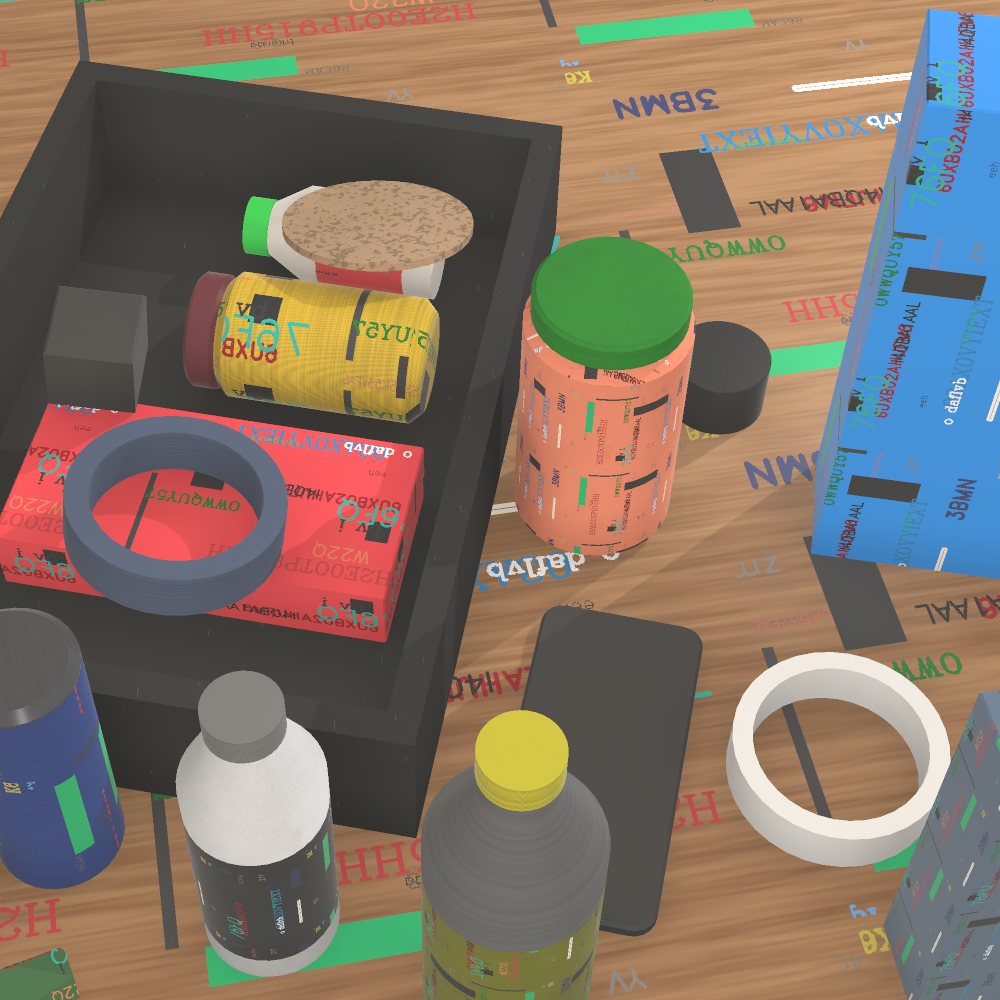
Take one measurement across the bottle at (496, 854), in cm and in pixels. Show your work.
True size ≈ 6.4 cm
Edges: (421, 854), (609, 854)
Apparent size = 609 - 421 = 188 px
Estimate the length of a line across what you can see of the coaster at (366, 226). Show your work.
True size ≈ 9.4 cm
Edges: (282, 226), (472, 226)
Apparent size = 472 - 282 = 190 px
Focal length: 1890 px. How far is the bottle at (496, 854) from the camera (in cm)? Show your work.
Distance from the camera = focal length * true size / apparent size = 1890 * 6.4 / 188 = 64.3 cm
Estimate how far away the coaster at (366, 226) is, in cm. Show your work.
Distance from the camera = focal length * true size / apparent size = 1890 * 9.4 / 190 = 93.5 cm
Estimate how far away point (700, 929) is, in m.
0.779
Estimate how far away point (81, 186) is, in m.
0.994
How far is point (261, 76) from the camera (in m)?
1.114
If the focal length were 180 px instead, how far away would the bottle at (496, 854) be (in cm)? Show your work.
Distance from the camera = focal length * true size / apparent size = 180 * 6.4 / 188 = 6.1 cm
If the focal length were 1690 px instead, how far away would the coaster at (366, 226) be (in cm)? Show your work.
Distance from the camera = focal length * true size / apparent size = 1690 * 9.4 / 190 = 83.6 cm
